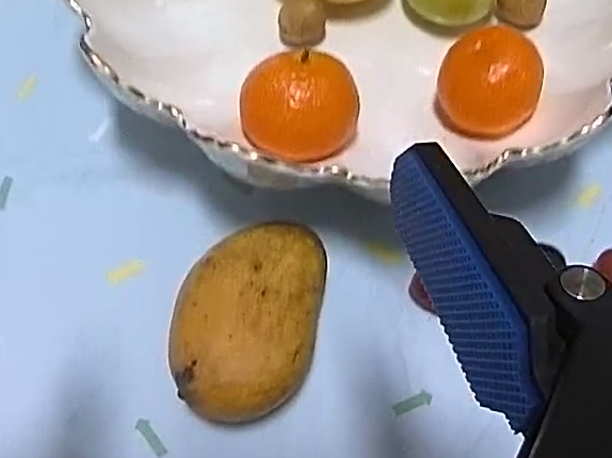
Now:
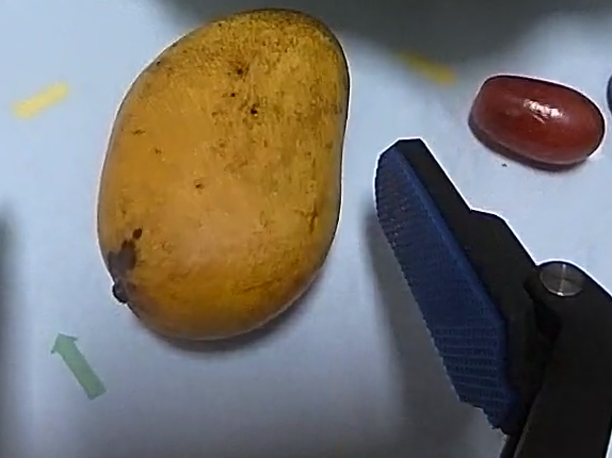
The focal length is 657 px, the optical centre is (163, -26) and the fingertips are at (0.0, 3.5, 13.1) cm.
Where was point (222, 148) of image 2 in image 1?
[243, 316]
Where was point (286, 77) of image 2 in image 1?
[284, 270]
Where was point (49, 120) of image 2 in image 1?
[131, 285]
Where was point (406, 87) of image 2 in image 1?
[367, 267]
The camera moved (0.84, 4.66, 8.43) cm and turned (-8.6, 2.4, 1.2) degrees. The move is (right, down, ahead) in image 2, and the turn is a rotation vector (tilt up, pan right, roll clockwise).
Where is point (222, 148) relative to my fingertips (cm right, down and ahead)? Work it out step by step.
Same point in image 1: (243, 316)
Lens distortion: too large to triangulate
Depth by eye ~ 11.6 cm
Right of the camera = (x - centre x) * depth / focal length = (222 - 163) * 11.6 / 657 = 1.0 cm
Down from the camera = (y - centre y) * depth / focal length = (148 - (-26)) * 11.6 / 657 = 3.1 cm
From the fingertips = (right, down, depth) - fingertips = (1.0, 3.1, 11.6) - (0.0, 3.5, 13.1) = (1.0, -0.4, -1.5) cm
Is that point where the fingertips would close? yes
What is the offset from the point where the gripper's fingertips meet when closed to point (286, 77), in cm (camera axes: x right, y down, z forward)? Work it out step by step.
Same point in image 1: (284, 270)
Lens distortion: too large to triangulate
Depth by eye ~ 13.1 cm
Right of the camera = (x - centre x) * depth / focal length = (286 - 163) * 13.1 / 657 = 2.5 cm
Down from the camera = (y - centre y) * depth / focal length = (77 - (-26)) * 13.1 / 657 = 2.1 cm
From the fingertips = (right, down, depth) - fingertips = (2.5, 2.1, 13.1) - (0.0, 3.5, 13.1) = (2.5, -1.4, 0.0) cm
Is that point where the fingertips would close? maybe
